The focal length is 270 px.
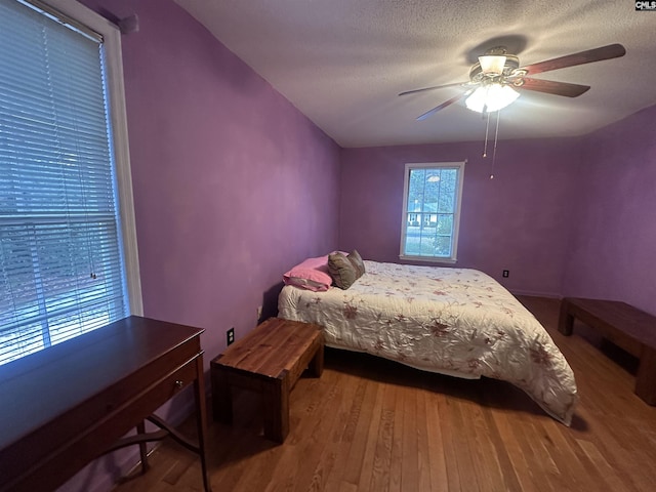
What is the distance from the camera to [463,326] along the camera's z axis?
1.90 meters

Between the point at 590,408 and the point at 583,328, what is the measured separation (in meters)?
1.61

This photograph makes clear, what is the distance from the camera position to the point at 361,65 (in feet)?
6.37

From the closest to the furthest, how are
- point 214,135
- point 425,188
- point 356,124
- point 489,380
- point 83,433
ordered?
point 83,433, point 214,135, point 489,380, point 356,124, point 425,188

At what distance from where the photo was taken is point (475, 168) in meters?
4.03

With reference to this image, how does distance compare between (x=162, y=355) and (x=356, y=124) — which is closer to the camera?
(x=162, y=355)

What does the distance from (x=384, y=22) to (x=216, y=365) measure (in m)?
2.22

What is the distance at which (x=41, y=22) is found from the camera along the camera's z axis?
38.4 inches

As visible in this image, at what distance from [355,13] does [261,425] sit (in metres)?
2.46

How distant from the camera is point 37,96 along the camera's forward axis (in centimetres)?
98

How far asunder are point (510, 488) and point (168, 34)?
2.88m

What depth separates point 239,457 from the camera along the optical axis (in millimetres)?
1459

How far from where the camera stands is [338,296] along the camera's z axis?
87.4 inches

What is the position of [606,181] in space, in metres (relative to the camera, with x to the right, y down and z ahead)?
(3.32, -0.76, 3.18)

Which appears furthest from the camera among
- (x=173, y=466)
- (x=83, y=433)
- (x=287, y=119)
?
(x=287, y=119)

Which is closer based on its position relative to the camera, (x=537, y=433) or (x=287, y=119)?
(x=537, y=433)

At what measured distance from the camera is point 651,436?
1.61 meters

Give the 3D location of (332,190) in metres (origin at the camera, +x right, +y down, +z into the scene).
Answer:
(0.07, -0.88, 4.22)

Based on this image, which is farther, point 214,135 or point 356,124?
point 356,124

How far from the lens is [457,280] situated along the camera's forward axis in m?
2.76

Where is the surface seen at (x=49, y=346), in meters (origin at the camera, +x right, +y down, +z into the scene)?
(-1.03, 0.38, 0.99)

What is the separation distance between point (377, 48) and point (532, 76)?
1.46m

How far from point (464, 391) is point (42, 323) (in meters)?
2.49
